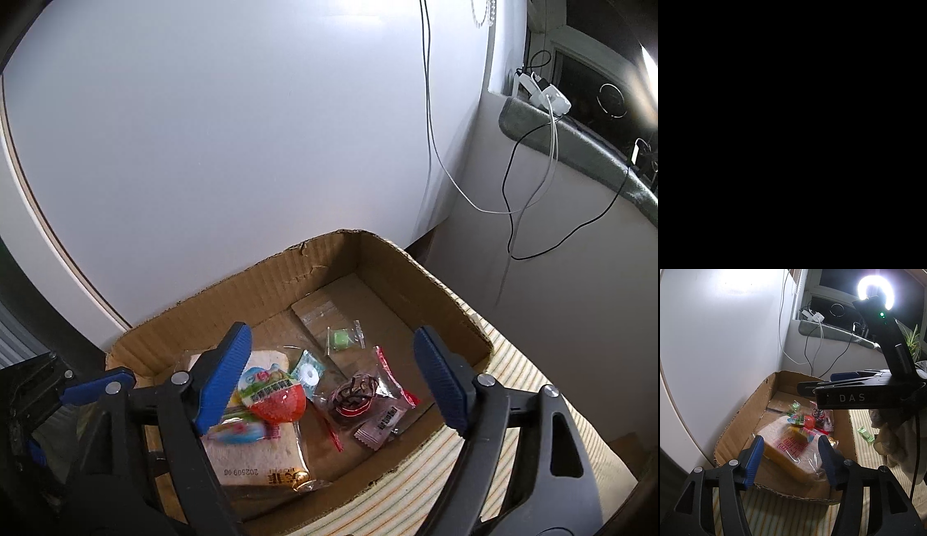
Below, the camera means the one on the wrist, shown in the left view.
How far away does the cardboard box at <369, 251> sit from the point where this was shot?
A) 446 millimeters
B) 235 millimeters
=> B
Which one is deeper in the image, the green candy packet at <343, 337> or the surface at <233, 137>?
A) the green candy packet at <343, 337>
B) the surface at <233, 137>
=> A
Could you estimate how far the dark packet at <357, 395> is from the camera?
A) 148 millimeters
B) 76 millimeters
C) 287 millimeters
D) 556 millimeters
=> A
